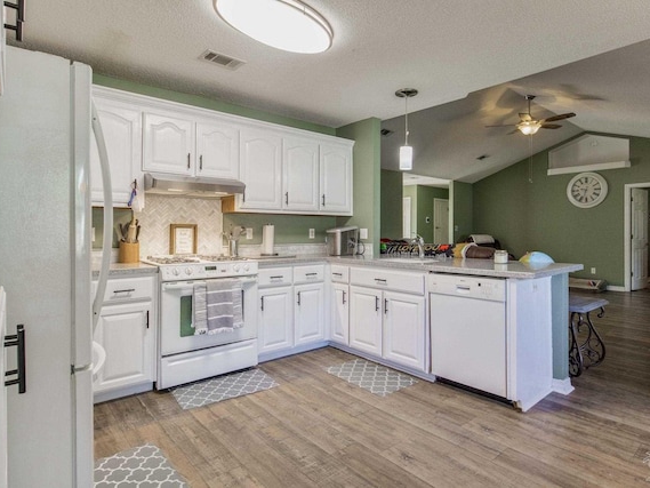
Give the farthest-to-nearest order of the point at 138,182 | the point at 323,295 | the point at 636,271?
the point at 636,271 → the point at 323,295 → the point at 138,182

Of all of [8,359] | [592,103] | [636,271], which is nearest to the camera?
[8,359]

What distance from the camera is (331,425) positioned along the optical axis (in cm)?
234

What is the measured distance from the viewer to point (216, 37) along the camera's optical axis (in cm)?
260

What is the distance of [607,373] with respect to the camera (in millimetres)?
3087

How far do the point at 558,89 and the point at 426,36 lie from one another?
3690 mm

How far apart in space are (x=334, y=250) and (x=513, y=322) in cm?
216

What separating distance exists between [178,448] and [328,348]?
191cm

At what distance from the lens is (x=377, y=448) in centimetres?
209

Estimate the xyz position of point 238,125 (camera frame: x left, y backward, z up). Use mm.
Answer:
(755, -3533, 1038)

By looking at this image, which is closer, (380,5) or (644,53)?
(380,5)

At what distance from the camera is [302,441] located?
7.16ft

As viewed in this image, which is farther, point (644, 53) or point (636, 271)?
point (636, 271)

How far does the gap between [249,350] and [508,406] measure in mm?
1946

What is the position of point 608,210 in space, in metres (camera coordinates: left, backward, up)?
(-5.55, -7.61, 0.65)

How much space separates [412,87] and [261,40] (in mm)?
1522

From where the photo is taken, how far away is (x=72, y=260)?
1.27 metres

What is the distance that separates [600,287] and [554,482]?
276 inches

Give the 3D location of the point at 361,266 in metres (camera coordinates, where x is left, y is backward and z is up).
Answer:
(-0.32, -3.46, -0.20)

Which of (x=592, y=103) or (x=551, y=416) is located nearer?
(x=551, y=416)

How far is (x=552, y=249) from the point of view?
8.56m

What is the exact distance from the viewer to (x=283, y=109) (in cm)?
399

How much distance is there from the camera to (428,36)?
8.24 ft
